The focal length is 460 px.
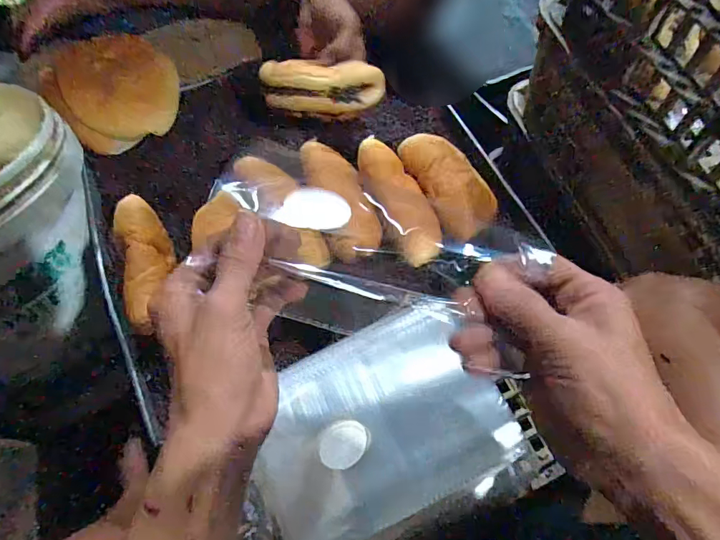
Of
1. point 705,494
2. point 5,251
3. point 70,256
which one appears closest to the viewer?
point 705,494

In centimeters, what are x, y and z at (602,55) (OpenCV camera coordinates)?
(23.3, -20.6, 44.0)

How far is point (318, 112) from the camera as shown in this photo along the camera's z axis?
50.5 cm

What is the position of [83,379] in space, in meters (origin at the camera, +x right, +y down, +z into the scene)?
(-0.328, 0.130, 0.543)

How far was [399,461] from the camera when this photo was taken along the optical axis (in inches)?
15.25

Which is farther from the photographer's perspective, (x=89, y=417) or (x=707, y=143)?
(x=89, y=417)

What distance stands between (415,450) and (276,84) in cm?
39.7

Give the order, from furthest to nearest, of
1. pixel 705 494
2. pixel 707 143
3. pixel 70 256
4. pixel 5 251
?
pixel 70 256
pixel 5 251
pixel 707 143
pixel 705 494

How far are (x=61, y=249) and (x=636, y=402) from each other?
0.541 m

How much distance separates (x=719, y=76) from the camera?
34.1cm

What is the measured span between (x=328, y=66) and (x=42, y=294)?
0.388m

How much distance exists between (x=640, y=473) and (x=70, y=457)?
0.575 metres

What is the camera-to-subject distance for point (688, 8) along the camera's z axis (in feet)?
1.125

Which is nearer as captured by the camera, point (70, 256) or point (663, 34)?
point (663, 34)

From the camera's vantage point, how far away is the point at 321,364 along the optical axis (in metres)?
0.421

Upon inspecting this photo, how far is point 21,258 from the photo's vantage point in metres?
0.455

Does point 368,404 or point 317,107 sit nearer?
point 368,404

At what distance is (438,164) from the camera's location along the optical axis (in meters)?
0.509

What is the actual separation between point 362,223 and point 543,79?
0.890ft

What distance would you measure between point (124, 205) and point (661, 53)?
0.508m

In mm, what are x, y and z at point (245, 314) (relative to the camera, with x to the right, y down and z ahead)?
(-60, 24, 242)

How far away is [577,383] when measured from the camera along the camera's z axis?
8.61 inches

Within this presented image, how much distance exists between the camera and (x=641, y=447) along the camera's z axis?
0.202m
